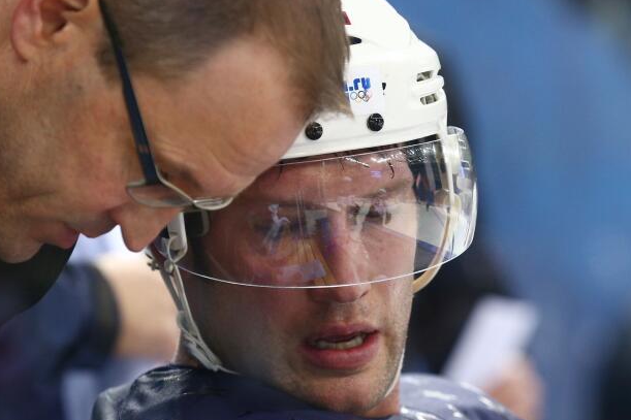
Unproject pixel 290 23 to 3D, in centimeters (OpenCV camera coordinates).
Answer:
(-3, -25, 358)

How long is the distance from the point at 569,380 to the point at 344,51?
19.4 ft

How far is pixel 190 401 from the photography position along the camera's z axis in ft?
13.6

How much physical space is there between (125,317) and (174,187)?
249cm

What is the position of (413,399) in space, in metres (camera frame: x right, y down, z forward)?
(0.19, 0.36, 5.13)

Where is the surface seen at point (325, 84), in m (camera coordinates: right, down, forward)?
(0.01, -0.17, 3.71)

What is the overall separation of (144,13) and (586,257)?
668cm

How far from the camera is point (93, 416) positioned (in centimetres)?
455

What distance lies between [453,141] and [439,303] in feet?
9.54

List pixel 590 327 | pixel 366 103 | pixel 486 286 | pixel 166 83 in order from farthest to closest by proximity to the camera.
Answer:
pixel 590 327, pixel 486 286, pixel 366 103, pixel 166 83

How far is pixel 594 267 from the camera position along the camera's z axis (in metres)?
10.1

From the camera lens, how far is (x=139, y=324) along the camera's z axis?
6.27m

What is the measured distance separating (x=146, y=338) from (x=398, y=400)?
1682 millimetres

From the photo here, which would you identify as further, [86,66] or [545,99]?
[545,99]

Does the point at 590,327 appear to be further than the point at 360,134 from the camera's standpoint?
Yes

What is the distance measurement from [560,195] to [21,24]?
6.55 meters

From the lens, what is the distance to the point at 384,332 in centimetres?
445

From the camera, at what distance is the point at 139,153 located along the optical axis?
368 cm

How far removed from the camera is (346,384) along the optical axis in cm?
430

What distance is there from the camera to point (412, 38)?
4.48 meters

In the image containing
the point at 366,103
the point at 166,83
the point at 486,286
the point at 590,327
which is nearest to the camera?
the point at 166,83

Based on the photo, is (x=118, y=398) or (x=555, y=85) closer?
(x=118, y=398)

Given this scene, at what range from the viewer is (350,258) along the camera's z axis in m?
4.24
